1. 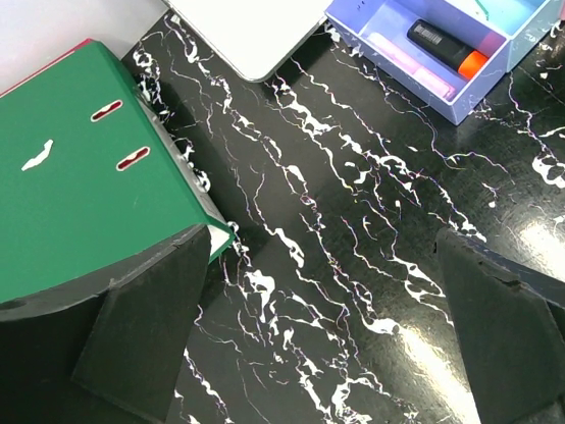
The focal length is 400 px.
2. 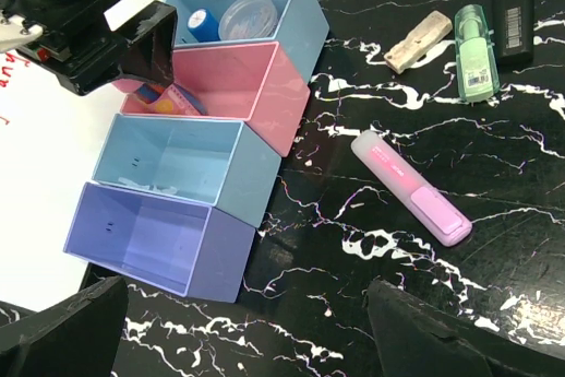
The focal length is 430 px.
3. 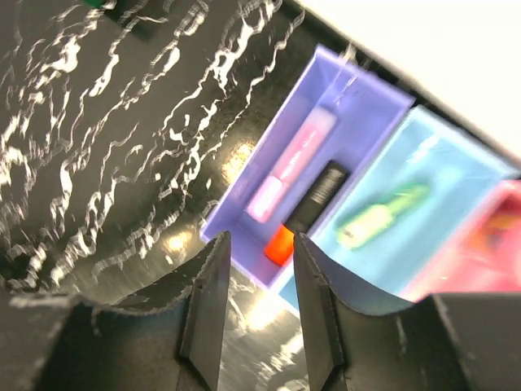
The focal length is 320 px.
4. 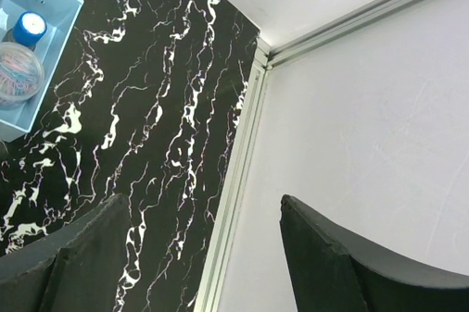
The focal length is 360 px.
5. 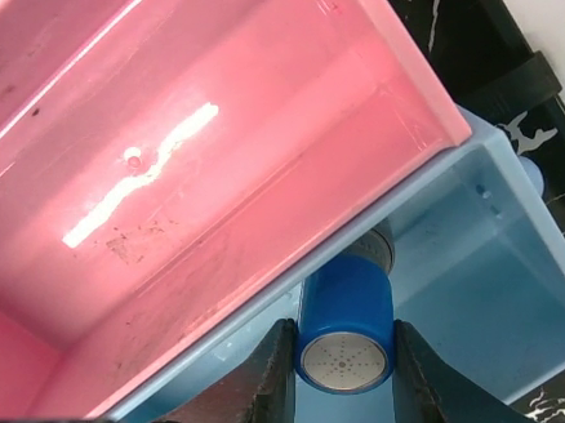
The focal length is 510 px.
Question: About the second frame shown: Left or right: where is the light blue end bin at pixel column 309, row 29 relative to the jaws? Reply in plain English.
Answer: For the light blue end bin at pixel column 309, row 29, it's right.

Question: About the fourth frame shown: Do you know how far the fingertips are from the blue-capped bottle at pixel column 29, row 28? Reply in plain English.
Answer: approx 33 centimetres

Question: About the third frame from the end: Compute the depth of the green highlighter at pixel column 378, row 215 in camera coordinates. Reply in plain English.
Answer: Looks like 27 centimetres.

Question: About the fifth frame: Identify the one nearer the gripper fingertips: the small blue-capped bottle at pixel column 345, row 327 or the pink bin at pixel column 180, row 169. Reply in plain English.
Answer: the small blue-capped bottle

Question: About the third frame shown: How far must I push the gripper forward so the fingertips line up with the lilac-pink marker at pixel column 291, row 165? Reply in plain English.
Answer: Something like 13 centimetres.

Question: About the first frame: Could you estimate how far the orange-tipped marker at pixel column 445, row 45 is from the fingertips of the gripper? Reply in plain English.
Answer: Around 32 centimetres, I'd say.

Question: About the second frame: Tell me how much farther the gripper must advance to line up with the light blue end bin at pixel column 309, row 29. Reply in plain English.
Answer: That'd be 32 centimetres.

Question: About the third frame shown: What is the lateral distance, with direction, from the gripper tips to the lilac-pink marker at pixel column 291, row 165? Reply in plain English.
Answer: For the lilac-pink marker at pixel column 291, row 165: 3 centimetres to the right.

